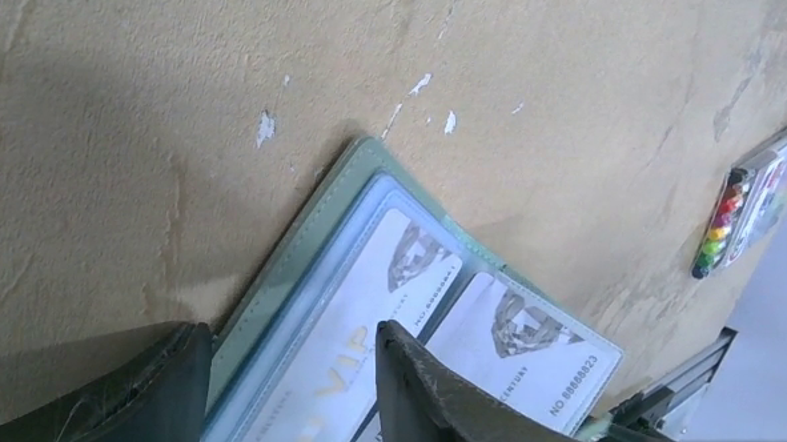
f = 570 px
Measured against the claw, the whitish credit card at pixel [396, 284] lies right.
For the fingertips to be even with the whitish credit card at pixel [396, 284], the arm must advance 31 mm.
